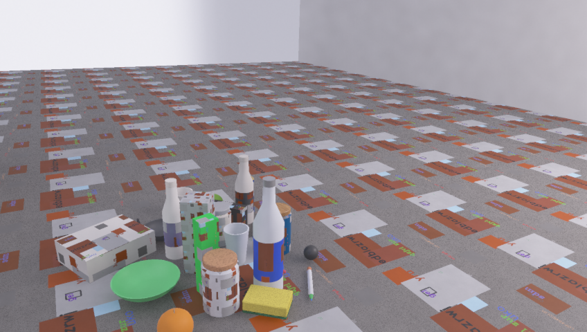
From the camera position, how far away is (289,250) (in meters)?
1.219

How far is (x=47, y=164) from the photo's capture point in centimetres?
186.6

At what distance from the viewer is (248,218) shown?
138.0 cm

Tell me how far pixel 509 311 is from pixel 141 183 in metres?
1.356

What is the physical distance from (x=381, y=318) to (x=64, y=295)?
770 mm

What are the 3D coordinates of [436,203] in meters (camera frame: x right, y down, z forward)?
(0.545, 0.141, 1.588)

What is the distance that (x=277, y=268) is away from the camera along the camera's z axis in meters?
1.021

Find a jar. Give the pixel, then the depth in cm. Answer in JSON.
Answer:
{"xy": [220, 282], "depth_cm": 92.2}

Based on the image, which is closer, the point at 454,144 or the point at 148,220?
the point at 148,220

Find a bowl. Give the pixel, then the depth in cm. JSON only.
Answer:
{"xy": [145, 280], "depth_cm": 107.9}

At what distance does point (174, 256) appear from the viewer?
1176 millimetres

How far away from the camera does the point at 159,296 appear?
0.985 meters

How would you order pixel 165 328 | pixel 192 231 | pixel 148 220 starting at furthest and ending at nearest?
pixel 148 220, pixel 192 231, pixel 165 328

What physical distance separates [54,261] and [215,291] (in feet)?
1.763

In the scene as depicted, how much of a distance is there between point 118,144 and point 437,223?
1612 mm

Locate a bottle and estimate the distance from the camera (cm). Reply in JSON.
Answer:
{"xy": [268, 239], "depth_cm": 98.4}

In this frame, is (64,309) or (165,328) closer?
(165,328)

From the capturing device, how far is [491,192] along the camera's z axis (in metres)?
1.698

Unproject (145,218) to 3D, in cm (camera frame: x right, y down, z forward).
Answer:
(-50.0, 17.7, 140.9)

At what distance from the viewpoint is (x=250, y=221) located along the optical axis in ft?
4.558
